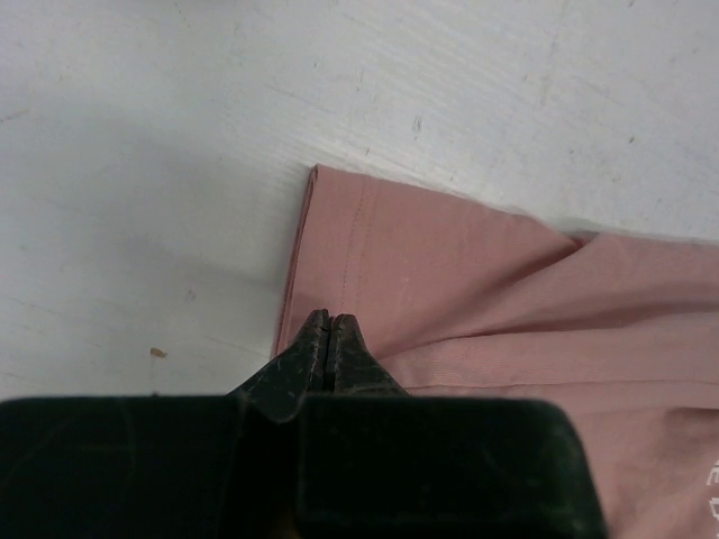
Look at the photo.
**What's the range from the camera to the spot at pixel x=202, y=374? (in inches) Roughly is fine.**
The spot at pixel x=202, y=374 sits 8 inches from the camera.

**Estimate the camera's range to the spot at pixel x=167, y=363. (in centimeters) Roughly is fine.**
In camera coordinates, the spot at pixel x=167, y=363 has a depth of 19 centimeters.

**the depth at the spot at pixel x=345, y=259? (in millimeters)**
In camera coordinates, the spot at pixel x=345, y=259 has a depth of 200 millimeters.

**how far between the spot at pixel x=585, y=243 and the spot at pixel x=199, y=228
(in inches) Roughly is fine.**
The estimated distance from the spot at pixel x=199, y=228 to the spot at pixel x=585, y=243 is 7 inches.

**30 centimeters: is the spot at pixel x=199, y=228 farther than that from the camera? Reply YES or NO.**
NO

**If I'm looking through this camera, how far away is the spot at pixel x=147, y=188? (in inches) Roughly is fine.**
The spot at pixel x=147, y=188 sits 7 inches from the camera.

